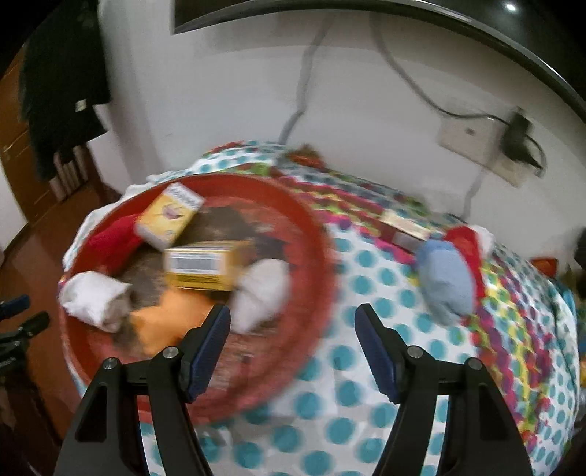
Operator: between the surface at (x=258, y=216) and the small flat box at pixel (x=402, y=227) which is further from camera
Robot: surface at (x=258, y=216)
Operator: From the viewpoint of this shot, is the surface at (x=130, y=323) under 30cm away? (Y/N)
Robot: Y
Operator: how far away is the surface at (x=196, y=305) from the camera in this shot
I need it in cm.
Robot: 16.3
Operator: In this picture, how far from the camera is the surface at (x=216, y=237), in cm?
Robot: 27.0
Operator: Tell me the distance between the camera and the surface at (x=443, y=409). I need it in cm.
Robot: 13.2
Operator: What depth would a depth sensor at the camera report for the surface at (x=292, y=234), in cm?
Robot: 27.7
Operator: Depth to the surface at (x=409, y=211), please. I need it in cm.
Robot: 32.8
